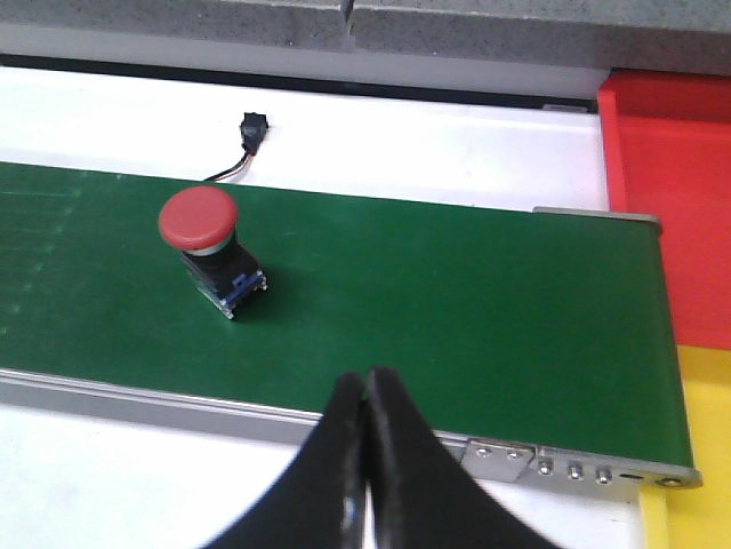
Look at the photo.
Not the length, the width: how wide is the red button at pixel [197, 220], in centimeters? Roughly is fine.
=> 4 centimeters.
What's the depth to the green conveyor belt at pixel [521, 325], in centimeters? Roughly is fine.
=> 32 centimeters.
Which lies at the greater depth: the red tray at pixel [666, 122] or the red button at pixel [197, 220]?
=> The red tray.
